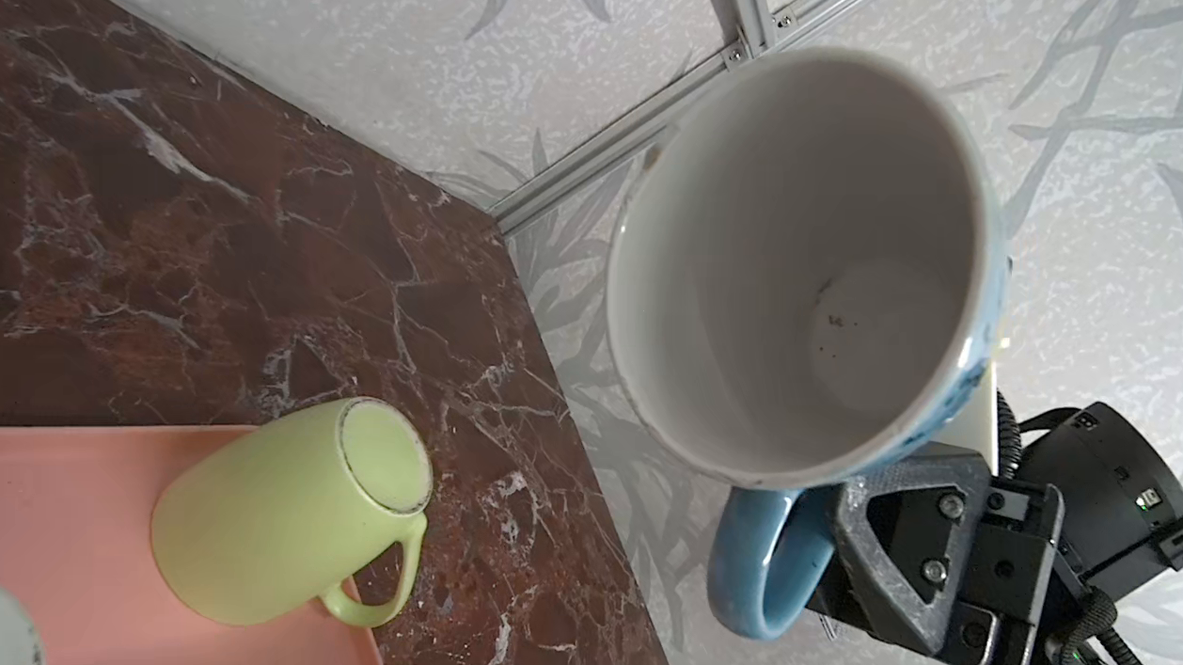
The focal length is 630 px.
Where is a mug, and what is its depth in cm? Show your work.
Pixel: (286, 512)
Endpoints: (156, 507), (423, 514)
Size in pixels = √((423 - 156)² + (514 - 507)²) = 267 px
Actual size ≈ 12.1 cm
Depth = focal length × actual size / size in pixels = 630 × 12.1 / 267 = 28.6 cm
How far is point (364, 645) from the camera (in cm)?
36.3
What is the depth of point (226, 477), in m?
0.284
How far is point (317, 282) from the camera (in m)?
0.464
